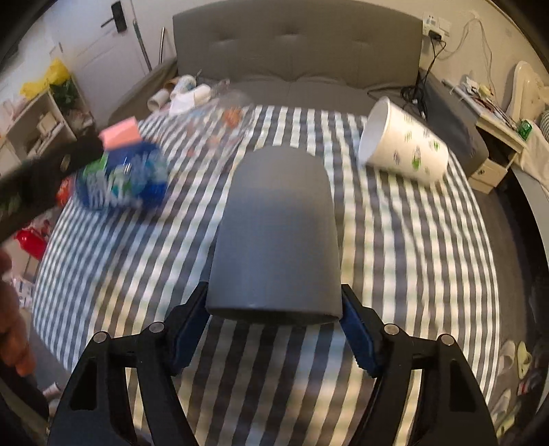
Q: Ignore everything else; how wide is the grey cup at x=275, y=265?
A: Around 2.4 in.
